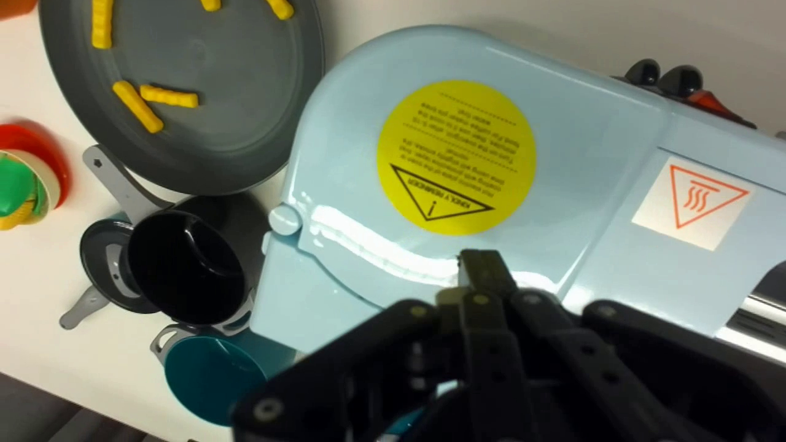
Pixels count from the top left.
Query: Determine whether the yellow label is wider than 30 millimeters.
Options: No | Yes
Result: Yes
Query: distance from camera to the yellow label?
Options: 329 millimeters | 100 millimeters | 597 millimeters | 181 millimeters
Result: 181 millimeters
Query: The grey plate seen at [230, 54] is how far from the yellow label seen at [457, 142]?
Options: 199 millimeters | 293 millimeters | 430 millimeters
Result: 293 millimeters
Query: What distance separates the grey plate seen at [230, 54] from the camera?
Options: 392 millimeters | 243 millimeters
Result: 392 millimeters
